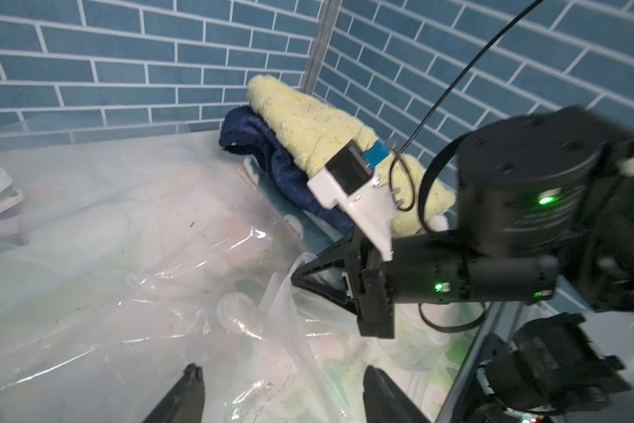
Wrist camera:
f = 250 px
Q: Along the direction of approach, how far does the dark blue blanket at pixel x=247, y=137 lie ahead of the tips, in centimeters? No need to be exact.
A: Approximately 39 cm
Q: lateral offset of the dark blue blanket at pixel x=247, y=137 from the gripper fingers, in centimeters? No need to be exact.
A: 6 cm to the left
